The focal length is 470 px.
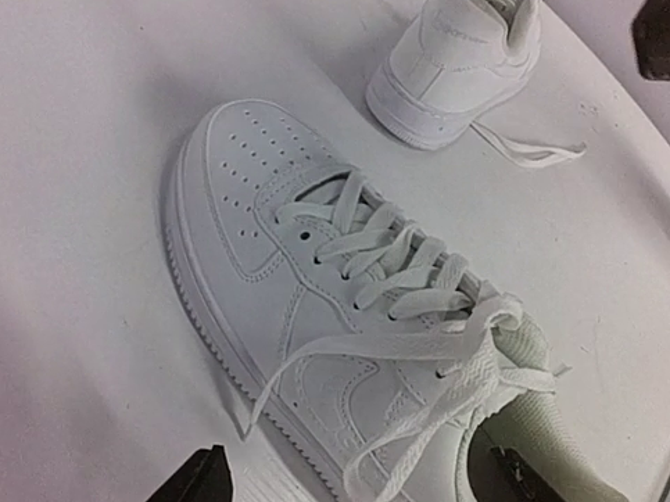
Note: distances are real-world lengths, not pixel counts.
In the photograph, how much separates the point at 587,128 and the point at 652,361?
0.834 feet

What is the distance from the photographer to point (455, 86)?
278 millimetres

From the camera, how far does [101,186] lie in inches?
9.44

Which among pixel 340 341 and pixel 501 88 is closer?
pixel 340 341

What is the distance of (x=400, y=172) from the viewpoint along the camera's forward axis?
31.8cm

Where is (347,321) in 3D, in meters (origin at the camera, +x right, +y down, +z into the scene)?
(0.004, 0.025, 0.170)

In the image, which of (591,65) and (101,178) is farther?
(591,65)

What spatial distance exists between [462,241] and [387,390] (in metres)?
0.179

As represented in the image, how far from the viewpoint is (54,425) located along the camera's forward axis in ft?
0.600

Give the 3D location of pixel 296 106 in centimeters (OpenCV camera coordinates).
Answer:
(-2.7, -9.9, 31.2)

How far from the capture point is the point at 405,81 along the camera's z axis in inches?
11.41

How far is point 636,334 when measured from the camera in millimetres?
337

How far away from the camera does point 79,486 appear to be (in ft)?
0.575

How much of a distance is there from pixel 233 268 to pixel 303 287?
36 mm

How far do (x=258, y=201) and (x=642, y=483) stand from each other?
34.1 centimetres

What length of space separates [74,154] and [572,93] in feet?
1.609

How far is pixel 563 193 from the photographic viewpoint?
0.377 metres

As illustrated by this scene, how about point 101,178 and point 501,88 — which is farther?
point 501,88

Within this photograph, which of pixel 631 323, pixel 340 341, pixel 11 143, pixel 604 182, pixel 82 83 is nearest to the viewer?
pixel 340 341

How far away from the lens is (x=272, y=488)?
0.675 ft

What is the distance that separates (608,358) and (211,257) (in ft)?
0.973

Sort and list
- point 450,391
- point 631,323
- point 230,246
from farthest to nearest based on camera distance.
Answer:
1. point 631,323
2. point 230,246
3. point 450,391

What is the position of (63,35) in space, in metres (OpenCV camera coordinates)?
(-0.194, -0.148, 0.271)
